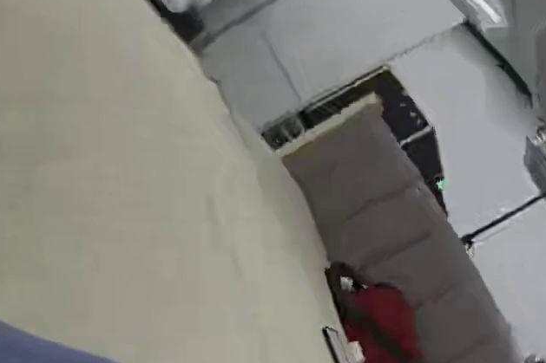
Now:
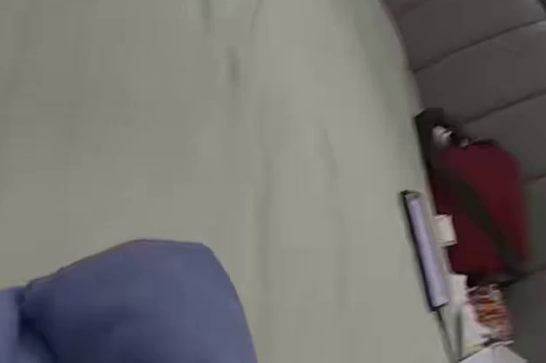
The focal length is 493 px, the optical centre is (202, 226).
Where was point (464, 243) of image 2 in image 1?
[371, 360]
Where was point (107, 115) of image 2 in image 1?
[203, 304]
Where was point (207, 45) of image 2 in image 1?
[221, 257]
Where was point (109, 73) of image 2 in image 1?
[198, 283]
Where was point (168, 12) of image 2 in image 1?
[205, 242]
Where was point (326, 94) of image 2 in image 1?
[272, 271]
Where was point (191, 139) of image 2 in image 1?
[228, 311]
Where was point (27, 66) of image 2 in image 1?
[178, 285]
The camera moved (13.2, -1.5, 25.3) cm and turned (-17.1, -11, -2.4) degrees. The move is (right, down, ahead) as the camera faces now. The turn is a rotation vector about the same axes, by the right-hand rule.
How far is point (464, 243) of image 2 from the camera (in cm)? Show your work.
Same point in image 1: (371, 360)
Lens distortion: too large to triangulate
Depth ≈ 70.8 cm
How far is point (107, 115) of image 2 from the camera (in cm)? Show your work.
Same point in image 1: (203, 304)
Lens distortion: small
Without the rotation = (203, 304) rotated by (17.1, 11, 2.4) degrees = (299, 157)
Shift in x = 299 - 107 = 192 px
Pixels from centre = 299 - 202 = 97 px
Depth = (focal length · move right - pixels from centre · move ahead) / shift = (493 · 13.2 - 97 · 25.3) / 192 = (6507.6 - 2454.1) / 192 = 4053.5 / 192 = 21.1 cm
